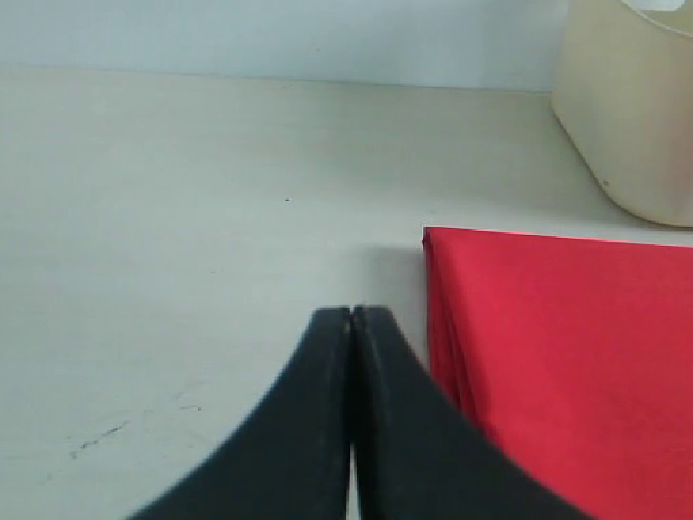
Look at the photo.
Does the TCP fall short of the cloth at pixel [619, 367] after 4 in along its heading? yes
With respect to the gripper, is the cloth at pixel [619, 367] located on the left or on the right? right
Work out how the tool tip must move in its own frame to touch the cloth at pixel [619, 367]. right: 5.2 in / down: 5.1 in / forward: 6.9 in
